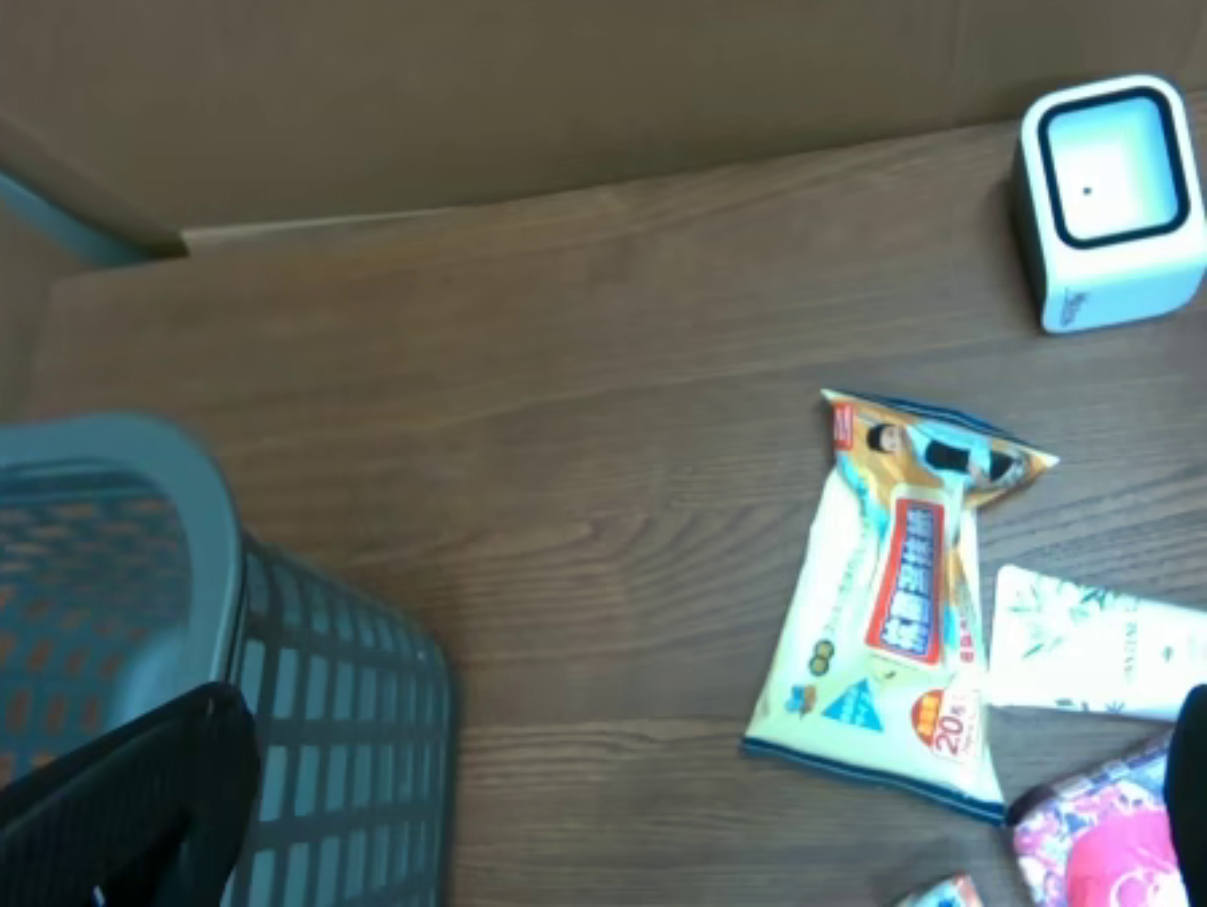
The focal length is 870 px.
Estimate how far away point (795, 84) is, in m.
0.57
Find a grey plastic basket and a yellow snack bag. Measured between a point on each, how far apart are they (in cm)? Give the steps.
Grey plastic basket: pixel (57, 586), depth ≈ 46.8 cm
Yellow snack bag: pixel (867, 709), depth ≈ 45.9 cm
Gap across the image ≈ 44.2 cm
Depth gap = 46.8 − 45.9 = 0.9 cm
Straight-line distance = √(gap across the image² + depth gap²) = √(44.2² + 0.9²) = 44.2 cm
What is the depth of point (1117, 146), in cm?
49.0
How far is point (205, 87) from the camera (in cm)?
59.1
